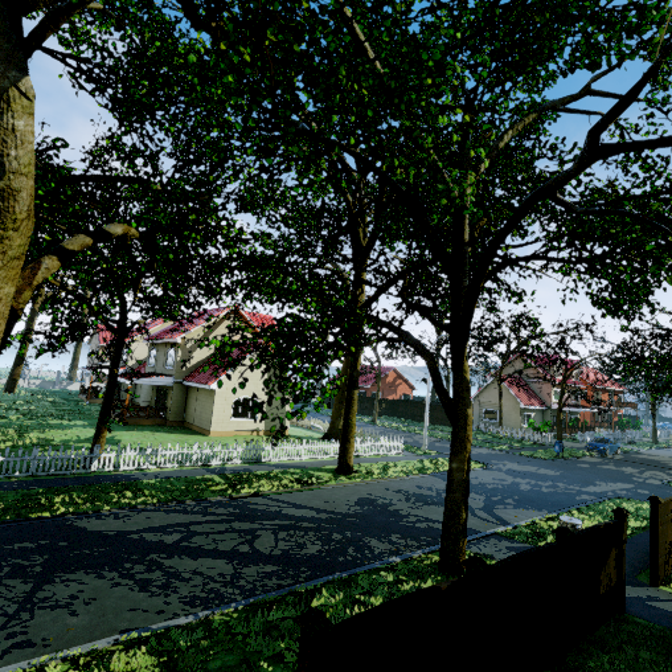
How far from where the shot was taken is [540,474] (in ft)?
84.0

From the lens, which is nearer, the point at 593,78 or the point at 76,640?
the point at 76,640

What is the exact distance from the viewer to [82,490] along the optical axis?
15.1m

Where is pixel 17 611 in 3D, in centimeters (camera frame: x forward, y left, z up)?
(805, 583, -507)

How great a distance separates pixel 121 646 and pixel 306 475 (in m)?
13.0

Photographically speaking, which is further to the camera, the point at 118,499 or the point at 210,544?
the point at 118,499

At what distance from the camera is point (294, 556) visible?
11.3 metres

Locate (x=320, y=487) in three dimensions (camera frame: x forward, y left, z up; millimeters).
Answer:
(18548, 618, -6610)

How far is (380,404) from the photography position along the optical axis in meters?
54.3

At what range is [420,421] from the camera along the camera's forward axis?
51.7 metres

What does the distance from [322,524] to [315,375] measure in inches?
240

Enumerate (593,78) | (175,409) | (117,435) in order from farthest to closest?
(175,409) > (117,435) > (593,78)

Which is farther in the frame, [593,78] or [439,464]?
[439,464]

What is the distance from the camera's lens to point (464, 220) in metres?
11.4

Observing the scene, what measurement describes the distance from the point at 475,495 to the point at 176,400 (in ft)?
72.4

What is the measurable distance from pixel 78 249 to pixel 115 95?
931 cm

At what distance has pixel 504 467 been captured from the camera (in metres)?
26.9

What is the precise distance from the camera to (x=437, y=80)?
6.00 metres

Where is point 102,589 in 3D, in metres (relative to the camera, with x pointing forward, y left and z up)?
(9.02, 4.82, -5.26)

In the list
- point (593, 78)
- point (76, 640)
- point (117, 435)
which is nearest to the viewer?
point (76, 640)

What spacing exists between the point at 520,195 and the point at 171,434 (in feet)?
79.4

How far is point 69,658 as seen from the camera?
6.91m

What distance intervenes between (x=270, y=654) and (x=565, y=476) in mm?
23937
